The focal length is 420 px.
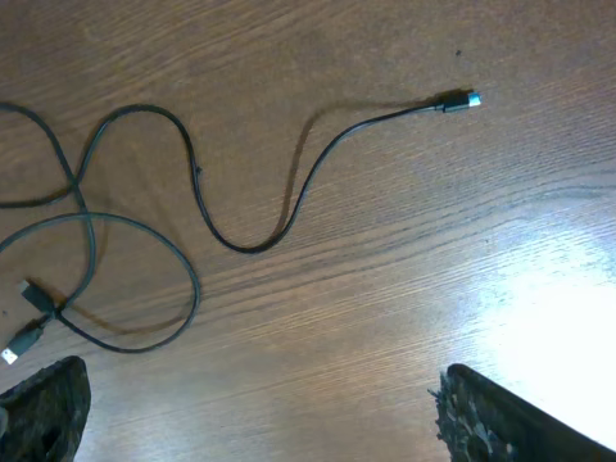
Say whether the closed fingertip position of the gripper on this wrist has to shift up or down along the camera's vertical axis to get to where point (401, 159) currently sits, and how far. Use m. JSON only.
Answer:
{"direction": "up", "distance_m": 0.083}

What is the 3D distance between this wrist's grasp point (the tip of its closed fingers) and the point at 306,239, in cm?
21.1

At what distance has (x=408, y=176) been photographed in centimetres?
29.2

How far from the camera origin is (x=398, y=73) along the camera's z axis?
0.27 m

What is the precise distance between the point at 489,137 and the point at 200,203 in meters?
0.20

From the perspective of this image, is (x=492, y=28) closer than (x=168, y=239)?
Yes

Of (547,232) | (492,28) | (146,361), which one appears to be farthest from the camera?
(146,361)

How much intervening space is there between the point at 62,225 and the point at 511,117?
0.33 meters

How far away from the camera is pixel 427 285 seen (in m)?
0.31

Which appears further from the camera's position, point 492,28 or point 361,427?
point 361,427

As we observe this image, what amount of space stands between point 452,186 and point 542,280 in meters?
0.10

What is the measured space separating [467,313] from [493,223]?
2.72 inches

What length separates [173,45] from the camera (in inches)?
10.57

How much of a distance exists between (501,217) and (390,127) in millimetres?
99

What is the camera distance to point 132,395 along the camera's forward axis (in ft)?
1.11

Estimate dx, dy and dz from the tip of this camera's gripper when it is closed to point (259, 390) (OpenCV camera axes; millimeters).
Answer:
(-30, 95, 242)

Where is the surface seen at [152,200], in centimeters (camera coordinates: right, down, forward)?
(-11.5, -2.2, 29.6)

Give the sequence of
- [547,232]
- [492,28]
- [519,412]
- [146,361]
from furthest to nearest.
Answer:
[146,361], [547,232], [492,28], [519,412]

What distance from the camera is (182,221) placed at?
0.30 meters

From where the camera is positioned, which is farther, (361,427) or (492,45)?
(361,427)

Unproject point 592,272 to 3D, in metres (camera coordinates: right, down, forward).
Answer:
(0.197, 0.029, 0.309)

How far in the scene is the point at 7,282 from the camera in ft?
1.03

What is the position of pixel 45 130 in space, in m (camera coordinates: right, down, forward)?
(-0.189, -0.073, 0.281)

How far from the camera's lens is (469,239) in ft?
0.99

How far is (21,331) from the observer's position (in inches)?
12.77

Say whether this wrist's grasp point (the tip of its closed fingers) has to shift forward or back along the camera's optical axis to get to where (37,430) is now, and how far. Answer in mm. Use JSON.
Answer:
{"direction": "back", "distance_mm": 25}

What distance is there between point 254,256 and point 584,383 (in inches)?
10.47
